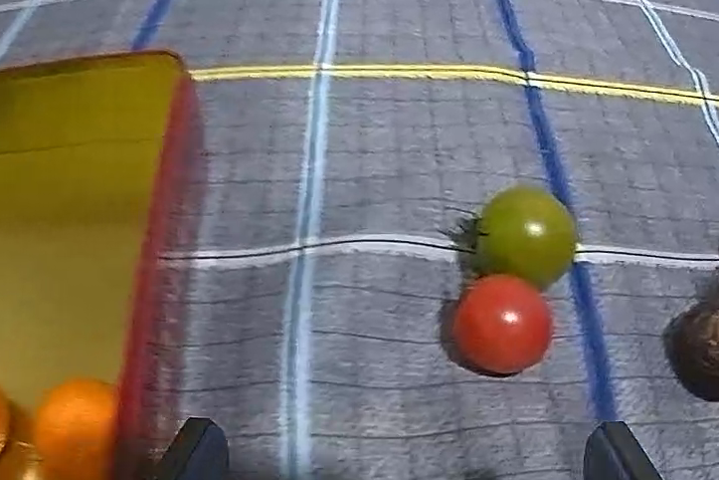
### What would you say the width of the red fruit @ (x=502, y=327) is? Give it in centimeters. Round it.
The red fruit @ (x=502, y=327): about 3 centimeters.

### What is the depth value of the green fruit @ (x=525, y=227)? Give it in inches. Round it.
8 inches, roughly.

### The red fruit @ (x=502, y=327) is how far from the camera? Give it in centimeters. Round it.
Close to 18 centimeters.

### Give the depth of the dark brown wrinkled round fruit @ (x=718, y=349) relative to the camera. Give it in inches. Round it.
Close to 7 inches.

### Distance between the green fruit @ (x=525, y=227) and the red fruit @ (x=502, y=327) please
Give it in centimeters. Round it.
Best guess: 4 centimeters.

